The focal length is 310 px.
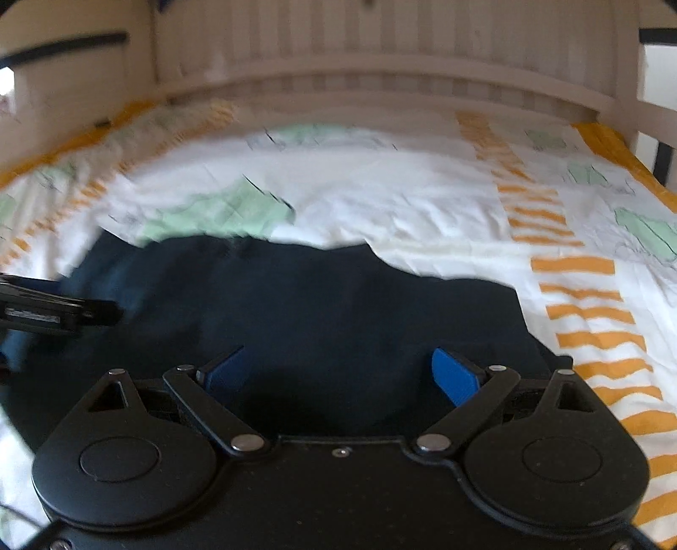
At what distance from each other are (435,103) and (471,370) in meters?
1.00

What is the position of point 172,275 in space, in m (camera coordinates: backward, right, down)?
(-0.214, -0.128, -0.001)

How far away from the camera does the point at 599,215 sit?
0.34 meters

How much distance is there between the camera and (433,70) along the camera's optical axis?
82.1 cm

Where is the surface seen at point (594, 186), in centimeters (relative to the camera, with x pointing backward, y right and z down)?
(-41.0, 44.6, -15.9)

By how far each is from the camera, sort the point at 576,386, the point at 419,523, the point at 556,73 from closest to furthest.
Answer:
the point at 419,523 → the point at 576,386 → the point at 556,73

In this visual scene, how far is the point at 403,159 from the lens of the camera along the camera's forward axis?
47.1cm

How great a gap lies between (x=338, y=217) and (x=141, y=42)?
135.6 cm

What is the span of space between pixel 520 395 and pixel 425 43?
3.578ft

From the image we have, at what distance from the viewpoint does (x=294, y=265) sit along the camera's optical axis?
8.45 inches

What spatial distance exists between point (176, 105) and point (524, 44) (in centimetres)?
133.5

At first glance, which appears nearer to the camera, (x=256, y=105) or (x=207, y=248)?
(x=207, y=248)

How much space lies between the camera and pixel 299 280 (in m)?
0.20

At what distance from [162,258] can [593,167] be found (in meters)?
0.82

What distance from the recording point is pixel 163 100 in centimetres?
102.2

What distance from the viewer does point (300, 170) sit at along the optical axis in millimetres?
479

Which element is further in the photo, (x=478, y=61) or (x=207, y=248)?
(x=478, y=61)

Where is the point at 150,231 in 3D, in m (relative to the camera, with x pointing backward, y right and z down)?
(-0.364, -0.258, -0.060)

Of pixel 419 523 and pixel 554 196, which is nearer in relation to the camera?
pixel 419 523

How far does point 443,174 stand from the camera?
1.450ft

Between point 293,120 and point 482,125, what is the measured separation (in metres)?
0.54

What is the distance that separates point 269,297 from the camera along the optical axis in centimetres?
19.8

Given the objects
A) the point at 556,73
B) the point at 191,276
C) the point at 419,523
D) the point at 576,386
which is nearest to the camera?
the point at 419,523
